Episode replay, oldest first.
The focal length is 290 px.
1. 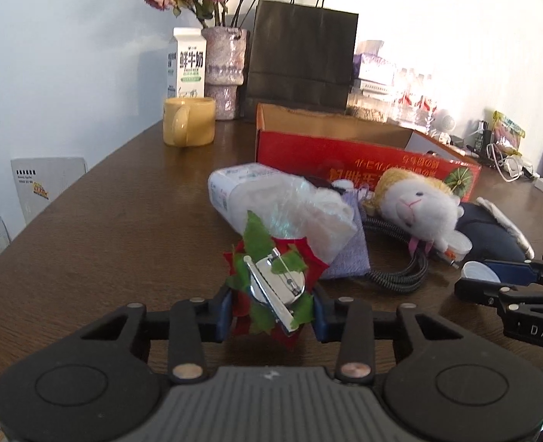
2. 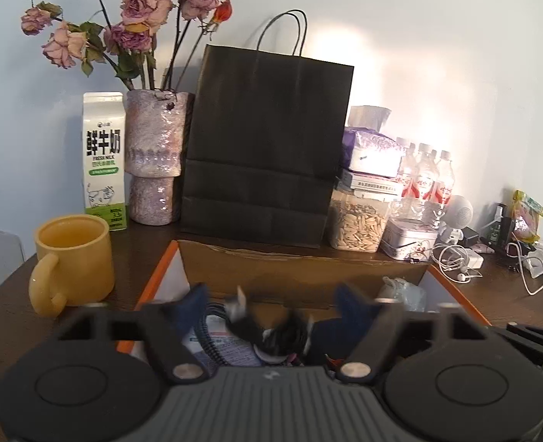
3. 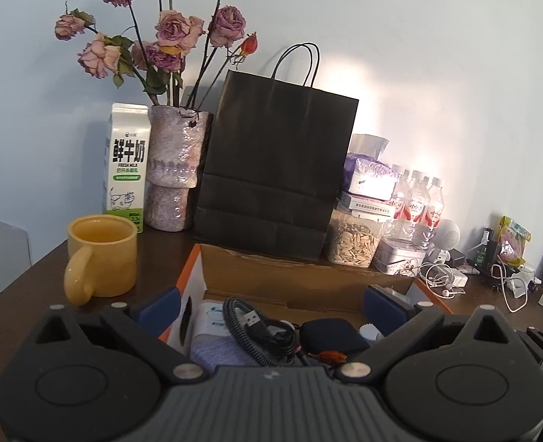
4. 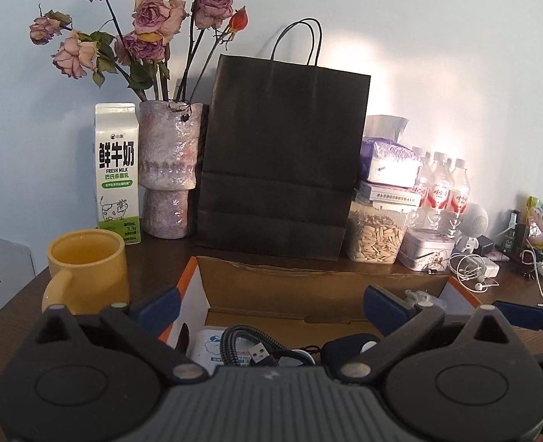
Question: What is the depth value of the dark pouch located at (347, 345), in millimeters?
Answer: 256 mm

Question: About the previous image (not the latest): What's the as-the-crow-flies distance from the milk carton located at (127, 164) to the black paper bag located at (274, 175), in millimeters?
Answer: 268 mm

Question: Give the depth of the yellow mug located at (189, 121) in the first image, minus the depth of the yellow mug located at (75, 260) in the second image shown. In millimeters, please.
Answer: 200 mm

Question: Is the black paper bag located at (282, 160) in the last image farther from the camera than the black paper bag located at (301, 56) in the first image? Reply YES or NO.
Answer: NO

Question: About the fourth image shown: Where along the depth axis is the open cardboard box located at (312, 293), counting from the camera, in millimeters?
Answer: 320 mm

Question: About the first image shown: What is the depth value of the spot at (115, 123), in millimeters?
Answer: 773 mm

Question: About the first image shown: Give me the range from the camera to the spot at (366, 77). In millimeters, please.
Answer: 611 mm

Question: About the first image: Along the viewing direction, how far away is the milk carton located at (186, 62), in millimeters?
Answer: 556 mm

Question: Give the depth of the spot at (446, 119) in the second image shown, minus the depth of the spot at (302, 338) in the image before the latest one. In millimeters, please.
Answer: 248 mm

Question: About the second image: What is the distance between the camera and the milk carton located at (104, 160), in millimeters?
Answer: 392 mm

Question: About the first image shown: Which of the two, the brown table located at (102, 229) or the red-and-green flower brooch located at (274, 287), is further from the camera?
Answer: the brown table

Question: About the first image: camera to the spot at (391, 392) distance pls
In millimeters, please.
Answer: 49 mm

